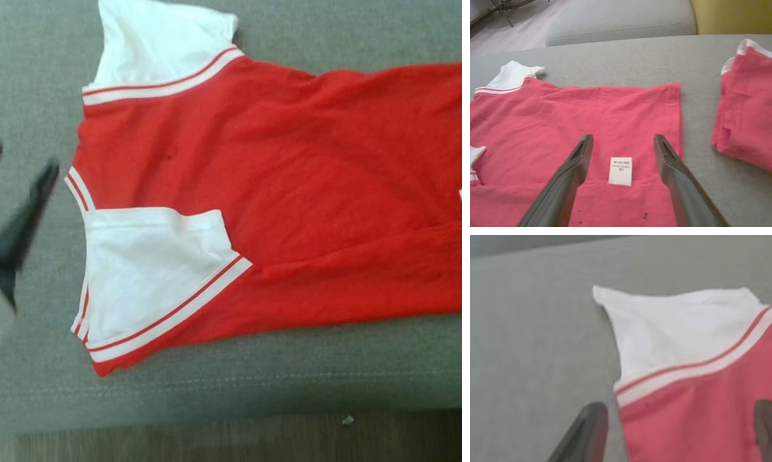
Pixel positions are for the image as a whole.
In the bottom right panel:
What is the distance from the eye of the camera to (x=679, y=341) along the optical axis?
281 mm

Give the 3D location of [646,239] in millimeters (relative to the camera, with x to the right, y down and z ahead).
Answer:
(28, -115, 410)

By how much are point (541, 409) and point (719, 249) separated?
0.255 meters

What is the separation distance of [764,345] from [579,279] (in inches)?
6.86

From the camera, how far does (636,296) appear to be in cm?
32.7

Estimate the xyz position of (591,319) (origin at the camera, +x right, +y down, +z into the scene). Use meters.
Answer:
(-0.023, -0.022, 0.310)

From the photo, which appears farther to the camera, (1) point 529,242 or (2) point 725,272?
(1) point 529,242

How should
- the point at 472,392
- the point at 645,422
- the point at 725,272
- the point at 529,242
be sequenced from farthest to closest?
the point at 529,242 → the point at 725,272 → the point at 472,392 → the point at 645,422

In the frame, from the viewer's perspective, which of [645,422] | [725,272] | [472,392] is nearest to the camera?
[645,422]

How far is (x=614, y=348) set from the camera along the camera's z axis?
287mm

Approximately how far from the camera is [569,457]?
87 millimetres

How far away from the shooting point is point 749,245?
1.318 feet

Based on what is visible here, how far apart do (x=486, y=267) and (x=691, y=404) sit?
23.9 cm

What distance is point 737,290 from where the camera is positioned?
12.56 inches

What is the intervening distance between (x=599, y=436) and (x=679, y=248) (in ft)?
1.089

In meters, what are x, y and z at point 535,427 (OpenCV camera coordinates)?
(-0.053, 0.050, 0.240)

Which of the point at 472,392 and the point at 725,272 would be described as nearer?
the point at 472,392

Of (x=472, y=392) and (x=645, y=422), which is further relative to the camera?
(x=472, y=392)

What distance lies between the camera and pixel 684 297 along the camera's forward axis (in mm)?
322

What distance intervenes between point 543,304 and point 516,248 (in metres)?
0.229

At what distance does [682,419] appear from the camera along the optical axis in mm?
225

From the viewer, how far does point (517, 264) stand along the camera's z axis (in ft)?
1.217

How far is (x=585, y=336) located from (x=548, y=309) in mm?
45
